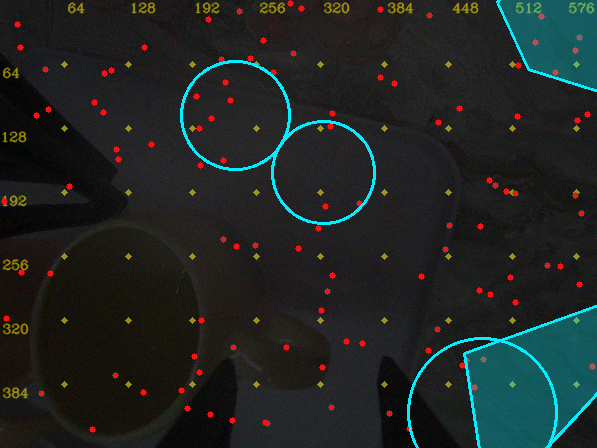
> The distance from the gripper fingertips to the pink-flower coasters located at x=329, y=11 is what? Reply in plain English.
The Euclidean distance from the gripper fingertips to the pink-flower coasters located at x=329, y=11 is 22.5cm.
